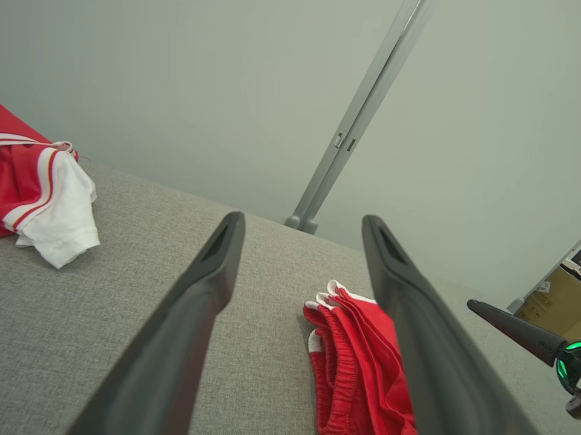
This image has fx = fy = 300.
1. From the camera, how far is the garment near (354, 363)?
about 22.3 cm
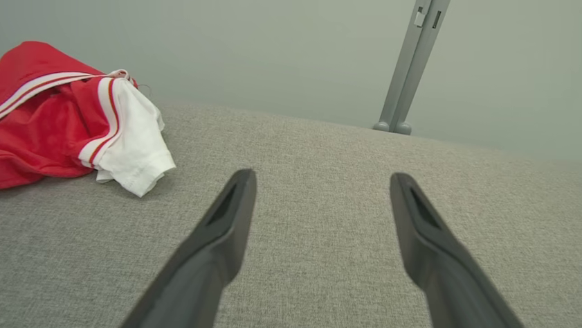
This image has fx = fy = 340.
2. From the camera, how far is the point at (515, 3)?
about 63.8 cm
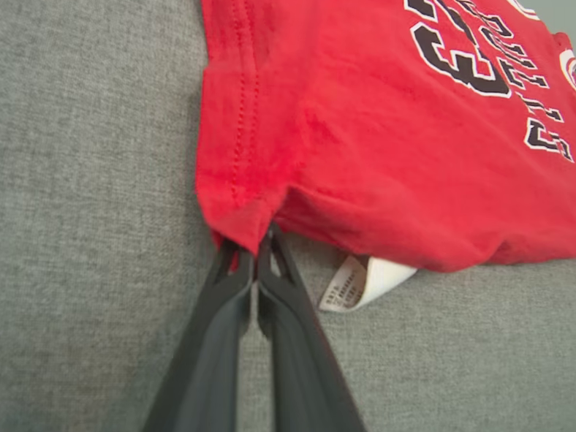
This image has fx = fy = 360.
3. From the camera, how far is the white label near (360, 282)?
about 12.4 cm
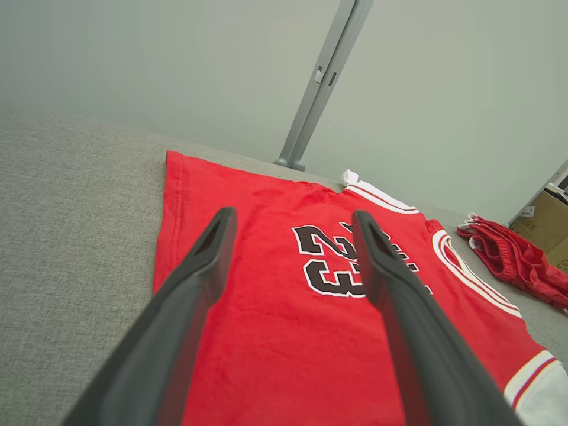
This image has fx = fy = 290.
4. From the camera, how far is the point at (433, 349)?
about 5.8 cm
